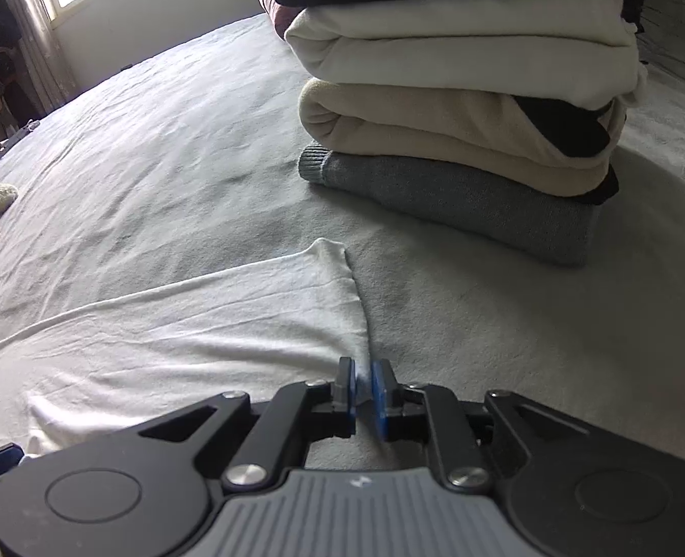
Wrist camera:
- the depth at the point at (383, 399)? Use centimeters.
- The camera is 10.0 centimeters from the point at (383, 399).
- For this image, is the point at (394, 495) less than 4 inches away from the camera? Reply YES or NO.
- YES
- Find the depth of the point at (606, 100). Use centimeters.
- I'd estimate 11.2 centimeters.
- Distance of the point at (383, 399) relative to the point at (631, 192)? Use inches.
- Looks like 9.0 inches.
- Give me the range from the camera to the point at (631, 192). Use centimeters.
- Its depth is about 19.9 centimeters.
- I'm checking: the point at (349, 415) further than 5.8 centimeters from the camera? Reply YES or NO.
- YES
